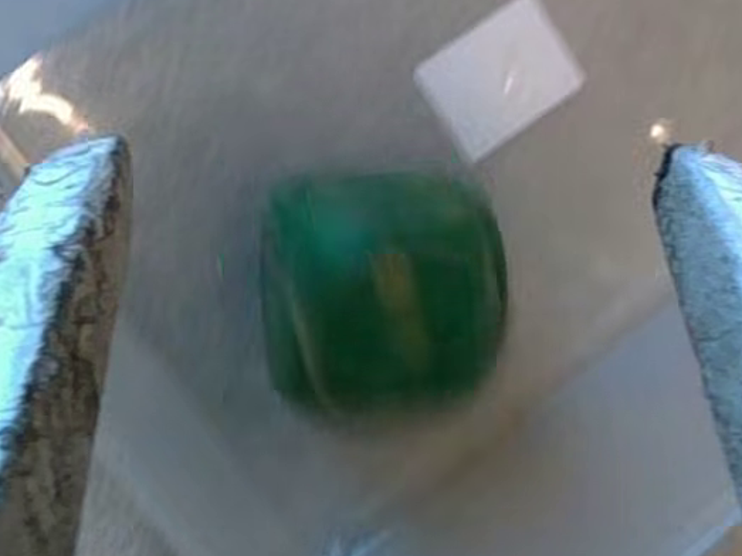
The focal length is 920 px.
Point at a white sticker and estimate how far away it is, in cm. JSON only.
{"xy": [500, 74], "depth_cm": 25.3}
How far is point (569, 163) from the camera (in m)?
0.26
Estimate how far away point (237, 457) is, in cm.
23.9
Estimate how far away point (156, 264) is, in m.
0.23
